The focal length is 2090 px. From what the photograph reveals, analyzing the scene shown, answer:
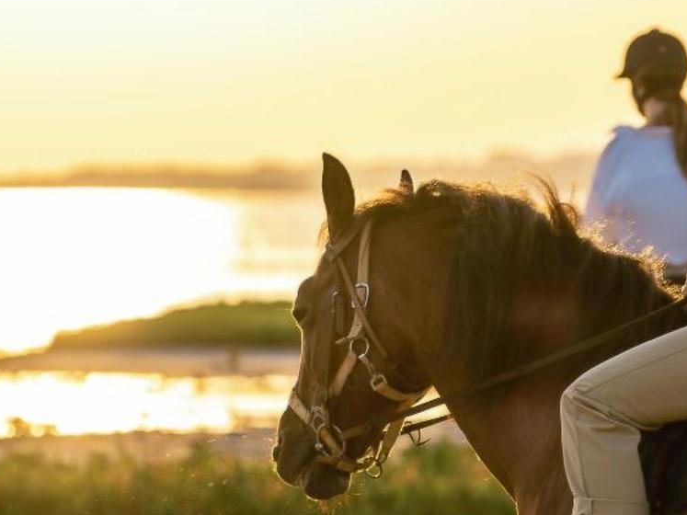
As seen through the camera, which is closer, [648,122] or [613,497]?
[613,497]

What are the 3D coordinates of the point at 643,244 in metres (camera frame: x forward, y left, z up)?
(8.95, -1.28, 0.06)

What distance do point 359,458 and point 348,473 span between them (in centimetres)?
5

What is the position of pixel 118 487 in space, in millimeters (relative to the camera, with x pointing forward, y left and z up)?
(15410, 1672, -1708)

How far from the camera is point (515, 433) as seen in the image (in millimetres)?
5920

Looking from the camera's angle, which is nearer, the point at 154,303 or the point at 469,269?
the point at 469,269

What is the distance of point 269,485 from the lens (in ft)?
52.2

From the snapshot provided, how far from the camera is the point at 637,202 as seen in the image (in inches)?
351

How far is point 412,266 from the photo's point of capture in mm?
5941

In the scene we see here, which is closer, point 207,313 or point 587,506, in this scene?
point 587,506

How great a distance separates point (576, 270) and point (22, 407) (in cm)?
2206

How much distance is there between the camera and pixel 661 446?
5.44m

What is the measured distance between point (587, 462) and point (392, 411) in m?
0.94

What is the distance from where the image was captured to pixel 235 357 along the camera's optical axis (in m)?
35.6

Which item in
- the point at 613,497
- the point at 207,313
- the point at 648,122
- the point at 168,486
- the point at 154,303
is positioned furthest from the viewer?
the point at 154,303

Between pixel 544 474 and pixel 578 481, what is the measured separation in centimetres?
47

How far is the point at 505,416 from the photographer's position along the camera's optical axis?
5942mm

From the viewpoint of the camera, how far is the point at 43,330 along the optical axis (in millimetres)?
48099

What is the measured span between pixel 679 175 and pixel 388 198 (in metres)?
3.29

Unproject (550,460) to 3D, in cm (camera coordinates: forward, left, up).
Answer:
(582, -58, -57)

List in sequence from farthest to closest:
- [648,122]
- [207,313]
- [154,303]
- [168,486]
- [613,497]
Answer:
[154,303]
[207,313]
[168,486]
[648,122]
[613,497]

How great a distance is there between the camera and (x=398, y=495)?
631 inches

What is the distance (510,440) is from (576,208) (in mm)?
689
